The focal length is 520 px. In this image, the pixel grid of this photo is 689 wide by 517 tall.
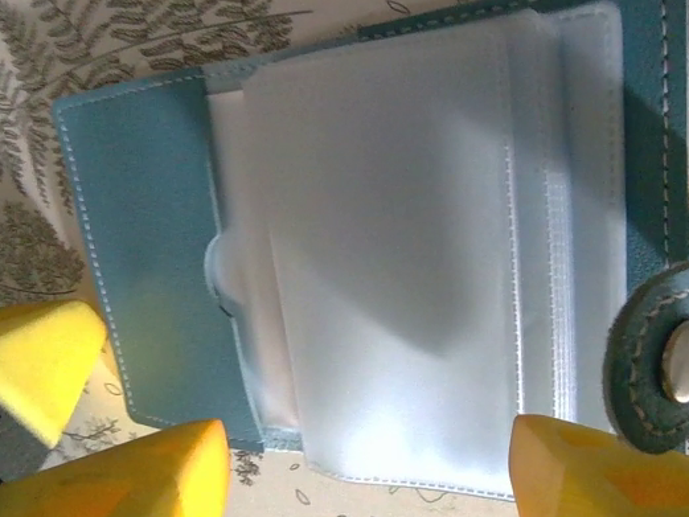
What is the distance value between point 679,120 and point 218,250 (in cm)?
10.3

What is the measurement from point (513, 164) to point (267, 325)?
7.3 centimetres

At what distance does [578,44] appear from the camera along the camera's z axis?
0.274ft

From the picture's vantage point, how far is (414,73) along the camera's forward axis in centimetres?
8.9

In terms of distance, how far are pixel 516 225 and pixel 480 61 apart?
0.094 ft

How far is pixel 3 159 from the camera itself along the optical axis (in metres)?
0.187

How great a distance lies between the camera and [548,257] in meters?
0.092

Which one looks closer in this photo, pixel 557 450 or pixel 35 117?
pixel 557 450

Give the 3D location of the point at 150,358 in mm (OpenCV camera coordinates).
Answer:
(-59, 30, 158)

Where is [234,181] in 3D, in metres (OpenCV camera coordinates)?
(-0.026, -0.018, 0.124)

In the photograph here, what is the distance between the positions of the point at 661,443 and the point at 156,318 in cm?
12.8

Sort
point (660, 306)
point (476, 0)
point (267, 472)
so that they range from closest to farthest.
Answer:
point (660, 306) < point (476, 0) < point (267, 472)

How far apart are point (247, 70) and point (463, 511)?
0.381 feet

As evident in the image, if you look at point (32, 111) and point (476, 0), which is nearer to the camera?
point (476, 0)

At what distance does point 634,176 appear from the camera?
8.4 centimetres

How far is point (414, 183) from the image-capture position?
0.093m

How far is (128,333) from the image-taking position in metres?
0.159

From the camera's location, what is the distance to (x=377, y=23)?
0.108 metres

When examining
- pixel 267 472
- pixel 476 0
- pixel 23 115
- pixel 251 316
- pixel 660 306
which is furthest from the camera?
pixel 23 115

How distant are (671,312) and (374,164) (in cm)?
5.4

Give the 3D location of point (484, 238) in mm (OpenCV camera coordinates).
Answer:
(25, -4, 91)

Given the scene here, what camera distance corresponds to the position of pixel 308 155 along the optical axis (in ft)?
0.333

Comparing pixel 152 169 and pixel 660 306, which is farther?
pixel 152 169
